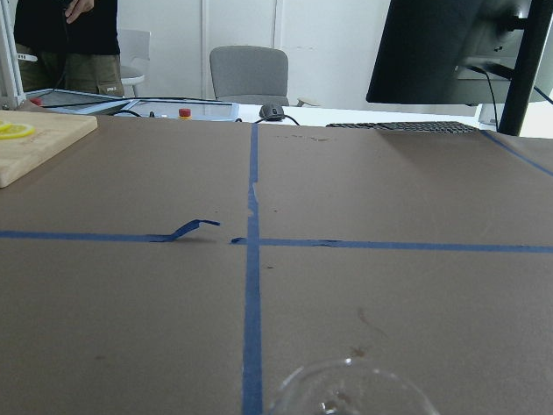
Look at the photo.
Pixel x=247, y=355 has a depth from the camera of 219 millimetres.
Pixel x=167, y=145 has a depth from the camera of 549 millimetres.
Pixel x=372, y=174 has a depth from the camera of 499 millimetres.
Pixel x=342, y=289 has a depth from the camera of 278 millimetres.
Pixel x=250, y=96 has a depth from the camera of 2152 millimetres.
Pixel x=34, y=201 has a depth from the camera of 368 millimetres.
